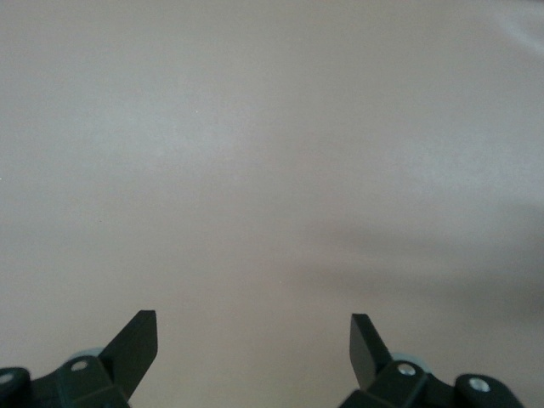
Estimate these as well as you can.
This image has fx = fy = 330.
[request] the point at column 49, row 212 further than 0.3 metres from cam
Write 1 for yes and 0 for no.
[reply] 1
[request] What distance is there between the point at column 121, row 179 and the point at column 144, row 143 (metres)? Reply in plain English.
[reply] Somewhere around 0.079 metres.
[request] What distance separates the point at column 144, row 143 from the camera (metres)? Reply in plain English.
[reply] Looks like 0.595 metres.
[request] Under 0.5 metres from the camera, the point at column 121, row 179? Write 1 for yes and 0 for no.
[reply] 0
